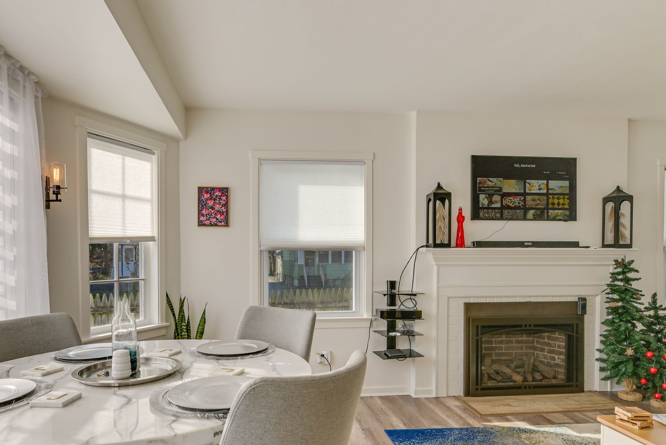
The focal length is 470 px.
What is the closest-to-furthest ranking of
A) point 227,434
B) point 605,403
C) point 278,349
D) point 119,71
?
point 227,434 < point 278,349 < point 119,71 < point 605,403

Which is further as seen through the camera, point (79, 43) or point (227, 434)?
point (79, 43)

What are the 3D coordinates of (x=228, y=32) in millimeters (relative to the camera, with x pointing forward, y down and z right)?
(2650, -1041, -591)

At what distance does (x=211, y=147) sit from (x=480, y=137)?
2.36 m

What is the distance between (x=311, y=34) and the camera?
2.71 m

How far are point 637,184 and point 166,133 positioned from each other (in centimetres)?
430

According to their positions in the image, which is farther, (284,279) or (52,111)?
(284,279)

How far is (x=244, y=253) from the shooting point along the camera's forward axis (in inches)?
159

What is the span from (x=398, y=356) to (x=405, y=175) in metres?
1.59

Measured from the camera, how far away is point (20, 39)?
2185mm

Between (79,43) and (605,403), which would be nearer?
(79,43)

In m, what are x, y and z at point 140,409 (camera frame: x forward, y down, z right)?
(1.23, 0.52, -0.54)

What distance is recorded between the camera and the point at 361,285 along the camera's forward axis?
13.7 ft

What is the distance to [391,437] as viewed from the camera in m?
3.08

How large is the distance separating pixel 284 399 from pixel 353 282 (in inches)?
129

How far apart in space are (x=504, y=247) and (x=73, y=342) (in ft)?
11.3

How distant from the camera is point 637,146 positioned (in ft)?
15.3

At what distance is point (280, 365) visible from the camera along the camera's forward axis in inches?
68.7

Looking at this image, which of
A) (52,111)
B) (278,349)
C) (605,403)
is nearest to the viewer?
(278,349)

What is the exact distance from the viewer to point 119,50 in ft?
7.33

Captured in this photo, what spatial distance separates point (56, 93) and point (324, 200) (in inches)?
85.9

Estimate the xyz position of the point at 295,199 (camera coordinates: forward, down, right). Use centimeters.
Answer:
(414, -18, -34)

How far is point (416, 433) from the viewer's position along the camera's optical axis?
10.4ft
